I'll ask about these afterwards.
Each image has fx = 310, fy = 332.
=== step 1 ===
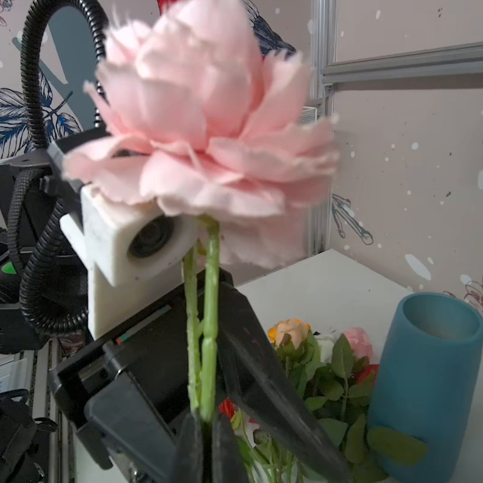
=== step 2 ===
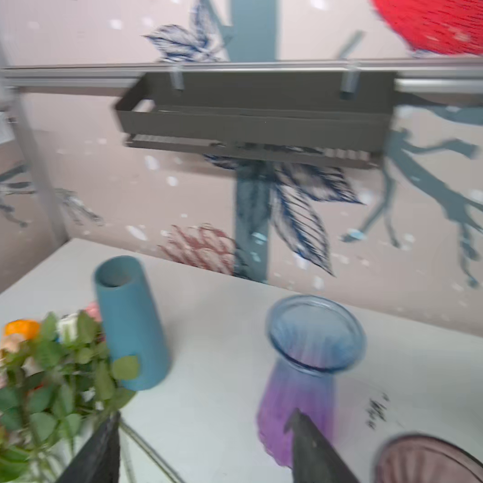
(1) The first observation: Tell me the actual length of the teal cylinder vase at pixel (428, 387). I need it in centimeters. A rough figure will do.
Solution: about 22 centimetres
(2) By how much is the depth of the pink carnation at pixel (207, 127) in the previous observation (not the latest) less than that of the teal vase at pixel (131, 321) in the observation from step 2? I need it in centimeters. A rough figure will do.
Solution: 37 centimetres
